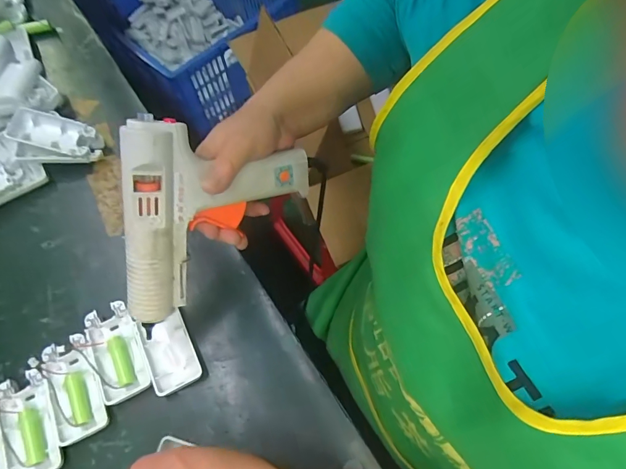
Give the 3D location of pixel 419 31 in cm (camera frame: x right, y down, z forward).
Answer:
(8.5, -16.2, 32.0)

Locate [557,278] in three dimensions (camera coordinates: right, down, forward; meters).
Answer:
(0.126, 0.023, 0.203)

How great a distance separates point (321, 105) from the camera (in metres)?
0.400

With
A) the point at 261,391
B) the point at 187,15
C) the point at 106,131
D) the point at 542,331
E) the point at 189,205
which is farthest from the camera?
the point at 187,15

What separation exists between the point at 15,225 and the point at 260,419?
378 millimetres

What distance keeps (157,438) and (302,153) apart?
298 millimetres

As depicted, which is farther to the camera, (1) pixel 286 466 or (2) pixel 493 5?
(1) pixel 286 466

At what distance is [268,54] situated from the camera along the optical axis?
29.07 inches

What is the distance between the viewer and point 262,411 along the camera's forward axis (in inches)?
14.67

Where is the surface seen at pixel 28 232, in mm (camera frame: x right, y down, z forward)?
(-339, -2, 474)

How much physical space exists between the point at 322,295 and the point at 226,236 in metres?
0.208

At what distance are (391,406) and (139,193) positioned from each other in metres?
0.289

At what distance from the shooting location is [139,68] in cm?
112.2

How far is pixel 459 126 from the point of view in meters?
0.236

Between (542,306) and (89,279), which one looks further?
(89,279)

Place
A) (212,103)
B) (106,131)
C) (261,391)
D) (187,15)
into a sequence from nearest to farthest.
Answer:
(261,391) → (106,131) → (212,103) → (187,15)

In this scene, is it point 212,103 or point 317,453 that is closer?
point 317,453

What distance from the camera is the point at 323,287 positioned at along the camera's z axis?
0.551 m

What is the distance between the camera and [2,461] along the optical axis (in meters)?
0.347

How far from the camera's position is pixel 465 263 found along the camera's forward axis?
0.775ft

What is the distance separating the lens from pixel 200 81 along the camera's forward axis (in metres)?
1.234

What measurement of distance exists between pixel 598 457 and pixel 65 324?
1.516ft

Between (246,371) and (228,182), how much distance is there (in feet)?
0.616
